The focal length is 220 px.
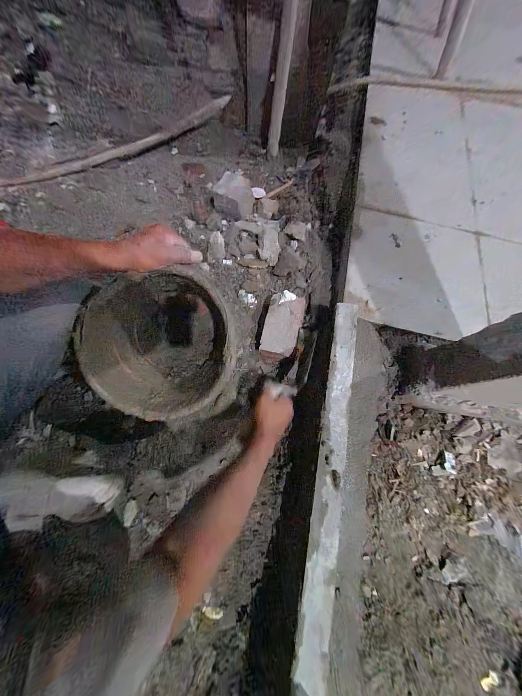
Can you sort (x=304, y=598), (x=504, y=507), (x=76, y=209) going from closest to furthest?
(x=304, y=598)
(x=504, y=507)
(x=76, y=209)

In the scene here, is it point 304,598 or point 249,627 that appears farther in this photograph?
point 249,627

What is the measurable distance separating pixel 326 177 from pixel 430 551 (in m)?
1.16

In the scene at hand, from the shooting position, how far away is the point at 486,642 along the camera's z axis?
1.490 ft

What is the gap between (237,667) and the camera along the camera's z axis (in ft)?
1.36

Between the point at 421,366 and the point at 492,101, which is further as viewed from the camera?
the point at 492,101

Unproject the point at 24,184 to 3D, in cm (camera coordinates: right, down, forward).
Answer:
(-84.1, -57.9, 79.8)

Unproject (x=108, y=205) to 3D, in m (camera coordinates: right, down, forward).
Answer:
(-0.551, -0.512, 0.809)

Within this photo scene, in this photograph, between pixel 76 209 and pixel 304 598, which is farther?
pixel 76 209

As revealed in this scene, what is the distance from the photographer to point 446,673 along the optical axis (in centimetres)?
42.1

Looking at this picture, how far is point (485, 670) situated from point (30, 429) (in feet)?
3.55

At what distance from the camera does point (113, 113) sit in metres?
1.03

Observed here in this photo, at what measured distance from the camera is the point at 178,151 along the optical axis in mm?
918

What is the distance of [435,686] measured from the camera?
41.3 cm

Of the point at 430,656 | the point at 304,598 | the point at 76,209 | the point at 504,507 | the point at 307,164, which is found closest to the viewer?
the point at 304,598

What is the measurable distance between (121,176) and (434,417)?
4.374 feet

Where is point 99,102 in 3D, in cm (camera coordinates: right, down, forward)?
(-71.7, -109.3, 99.8)

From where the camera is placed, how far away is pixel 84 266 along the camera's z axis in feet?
1.06

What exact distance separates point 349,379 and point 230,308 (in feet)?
1.29

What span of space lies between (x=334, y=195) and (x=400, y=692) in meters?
1.24

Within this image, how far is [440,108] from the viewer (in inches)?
37.12

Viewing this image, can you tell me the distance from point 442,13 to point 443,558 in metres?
2.22

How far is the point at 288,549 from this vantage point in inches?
18.08
